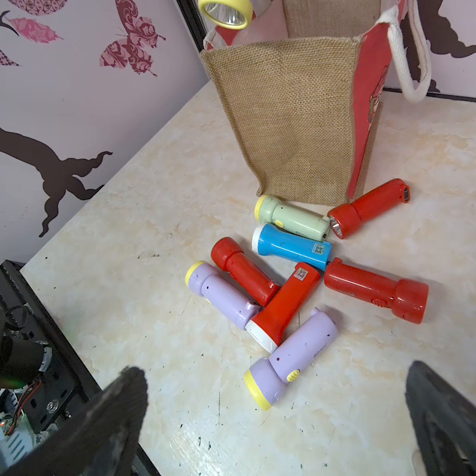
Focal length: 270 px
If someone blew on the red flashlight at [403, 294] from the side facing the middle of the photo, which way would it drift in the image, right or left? Right.
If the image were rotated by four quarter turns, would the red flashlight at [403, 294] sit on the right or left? Right.
